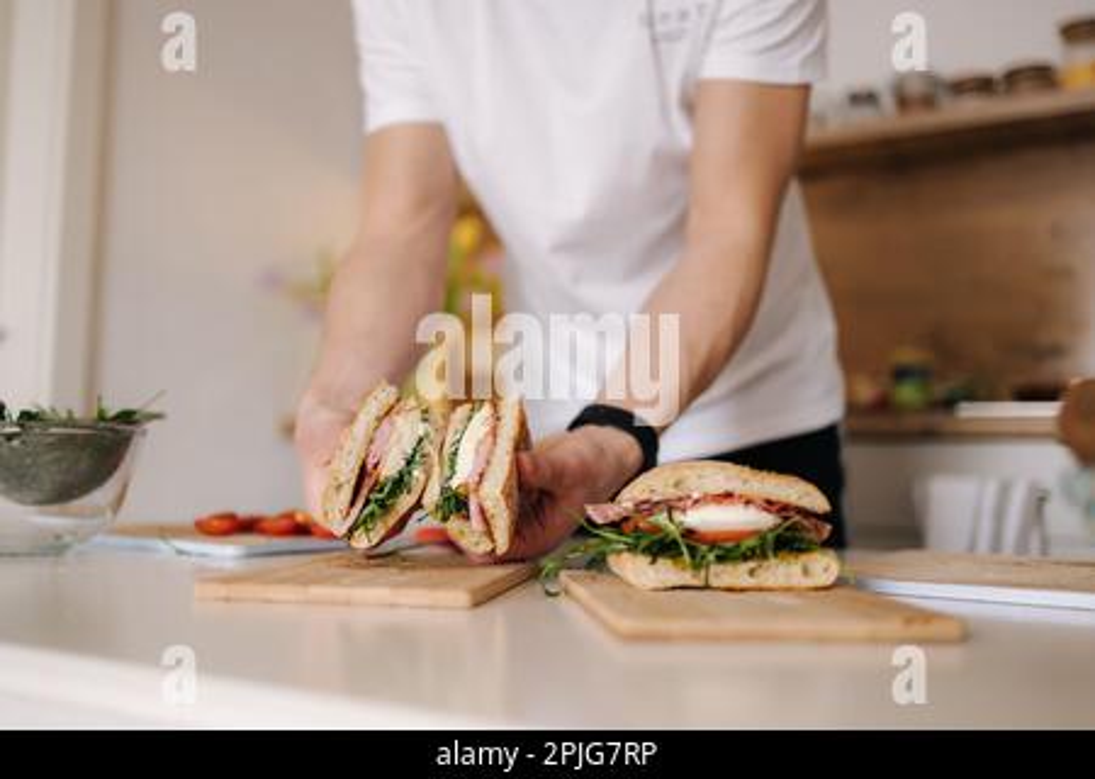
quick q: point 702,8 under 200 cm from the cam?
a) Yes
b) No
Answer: a)
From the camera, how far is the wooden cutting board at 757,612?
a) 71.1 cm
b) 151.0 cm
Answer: a)
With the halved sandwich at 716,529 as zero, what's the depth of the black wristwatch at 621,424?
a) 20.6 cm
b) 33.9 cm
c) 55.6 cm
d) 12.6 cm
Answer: d)
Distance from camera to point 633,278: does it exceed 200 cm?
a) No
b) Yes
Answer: a)
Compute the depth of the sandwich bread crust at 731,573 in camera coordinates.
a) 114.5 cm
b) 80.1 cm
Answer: b)
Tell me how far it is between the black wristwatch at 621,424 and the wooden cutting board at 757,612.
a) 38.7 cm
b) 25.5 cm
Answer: b)
